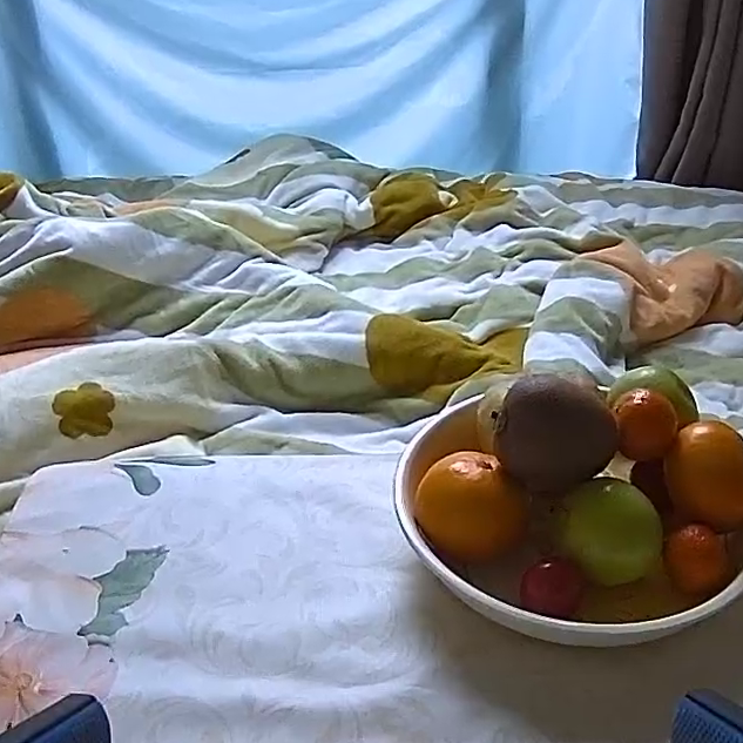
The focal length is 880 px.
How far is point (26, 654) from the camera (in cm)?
40.7
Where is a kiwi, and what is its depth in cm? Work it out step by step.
Location: (554, 429)
Opposite edges: (521, 373), (577, 485)
Span in pixels = √((577 - 521)² + (485 - 373)²) = 125 px
Actual span ≈ 6.0 cm
Distance = focal length · actual span / span in pixels = 880 · 6.0 / 125 = 42.2 cm
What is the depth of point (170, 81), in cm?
147.4
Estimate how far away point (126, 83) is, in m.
1.47
